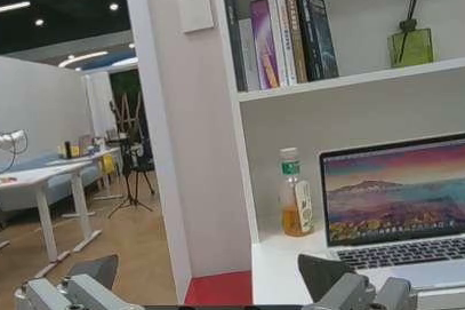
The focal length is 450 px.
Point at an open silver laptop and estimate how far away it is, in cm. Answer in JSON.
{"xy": [408, 197], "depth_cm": 85.0}
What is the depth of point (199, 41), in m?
1.24
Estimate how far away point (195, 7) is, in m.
1.22
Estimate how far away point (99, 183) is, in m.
7.15
